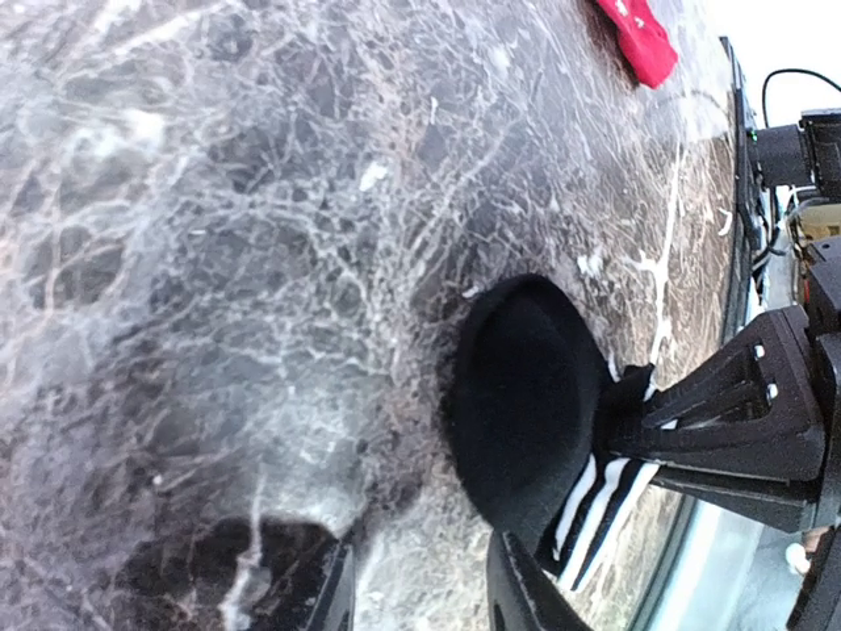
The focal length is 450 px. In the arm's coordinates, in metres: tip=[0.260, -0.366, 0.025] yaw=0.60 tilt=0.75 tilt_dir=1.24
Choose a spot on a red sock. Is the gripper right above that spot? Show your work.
Red sock: at (649, 53)
Spot straight below the gripper: (386, 534)
Offset right in the image ≈ 0.158 m
Offset up in the image ≈ 0.190 m
Image right, in the arm's axes = (cos(yaw), sin(yaw)) = (cos(0.60), sin(0.60)) = (0.825, 0.565)
Image up, in the arm's axes = (-sin(yaw), cos(yaw)) = (-0.565, 0.825)
Move = offset right · image right + offset up · image up = 0.158 · (0.825, 0.565) + 0.190 · (-0.565, 0.825) = (0.023, 0.246) m
Goal = tip + move = (0.260, -0.366) + (0.023, 0.246) = (0.283, -0.120) m
Length of the move = √(0.023² + 0.246²) = 0.247 m
Lined up (within 0.02 m)? 0.247 ≥ 0.02, so no
